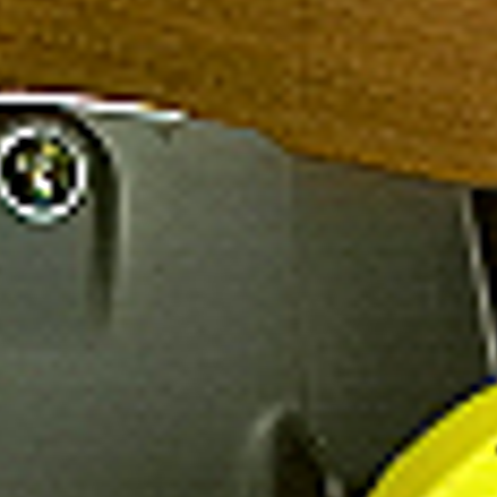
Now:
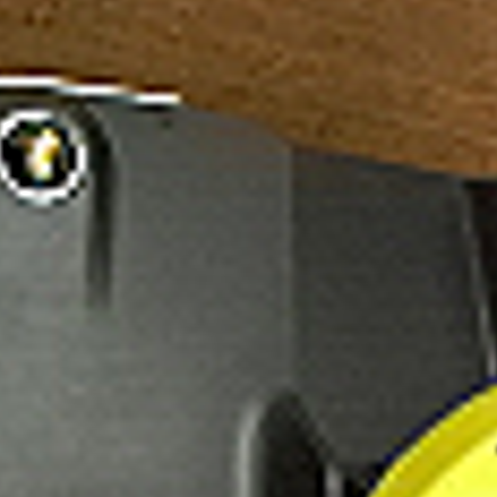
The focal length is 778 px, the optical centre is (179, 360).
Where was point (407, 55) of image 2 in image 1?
[410, 63]
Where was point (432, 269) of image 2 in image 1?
[437, 280]
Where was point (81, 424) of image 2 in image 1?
[83, 442]
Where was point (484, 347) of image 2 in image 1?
[490, 357]
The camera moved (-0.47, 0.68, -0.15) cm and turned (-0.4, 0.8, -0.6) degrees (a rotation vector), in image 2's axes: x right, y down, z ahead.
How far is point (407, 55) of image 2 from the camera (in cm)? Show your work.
Same point in image 1: (410, 63)
Lens distortion: small
With the camera's turn undone = (410, 63) rotated by (0.4, -0.8, 0.6) degrees = (402, 60)
Disparity in x = 402 − 407 = -5 px, too small to triangulate
Depth by eye ≈ 87.5 cm
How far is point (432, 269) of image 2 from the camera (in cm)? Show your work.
Same point in image 1: (437, 280)
Lens distortion: small
With the camera's turn undone = (437, 280) rotated by (0.4, -0.8, 0.6) degrees = (426, 278)
Disparity in y = 278 − 269 = 9 px, too small to triangulate
Depth by eye ≈ 60.0 cm
